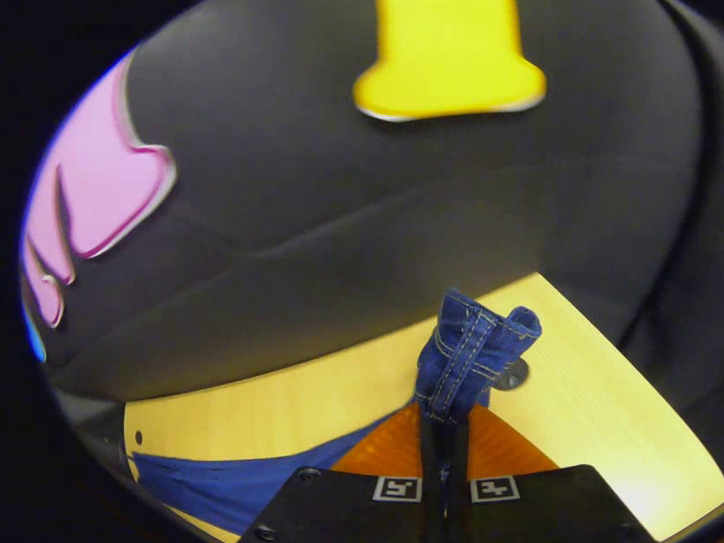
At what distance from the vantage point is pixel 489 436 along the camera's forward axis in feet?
0.311

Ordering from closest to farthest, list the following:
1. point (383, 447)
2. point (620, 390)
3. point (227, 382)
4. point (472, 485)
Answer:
point (472, 485), point (383, 447), point (620, 390), point (227, 382)

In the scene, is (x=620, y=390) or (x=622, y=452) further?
(x=620, y=390)

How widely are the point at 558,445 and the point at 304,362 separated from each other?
0.286 m

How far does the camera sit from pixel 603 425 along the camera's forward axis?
15.5 centimetres

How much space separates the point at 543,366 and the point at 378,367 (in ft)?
0.560

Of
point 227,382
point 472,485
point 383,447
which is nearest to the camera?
point 472,485

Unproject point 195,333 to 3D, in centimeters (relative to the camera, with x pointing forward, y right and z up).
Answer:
(23.8, -16.8, -6.5)

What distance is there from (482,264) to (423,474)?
234mm

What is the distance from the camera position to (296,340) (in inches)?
10.94

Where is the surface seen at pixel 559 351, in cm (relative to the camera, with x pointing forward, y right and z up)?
(23.1, 20.0, -9.6)

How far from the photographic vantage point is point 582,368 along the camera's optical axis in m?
0.207

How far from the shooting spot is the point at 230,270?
0.207 m

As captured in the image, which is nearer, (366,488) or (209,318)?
(366,488)

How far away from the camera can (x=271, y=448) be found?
0.230 m

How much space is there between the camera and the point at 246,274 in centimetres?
21.3

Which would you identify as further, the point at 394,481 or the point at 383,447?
the point at 383,447

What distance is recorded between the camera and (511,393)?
0.716ft

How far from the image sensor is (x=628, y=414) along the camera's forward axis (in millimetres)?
149

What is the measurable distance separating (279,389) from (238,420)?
0.247 feet

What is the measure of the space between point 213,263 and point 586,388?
358 millimetres

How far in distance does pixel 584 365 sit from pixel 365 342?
24.3cm

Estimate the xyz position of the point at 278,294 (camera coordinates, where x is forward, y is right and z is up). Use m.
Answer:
(0.232, -0.072, -0.021)
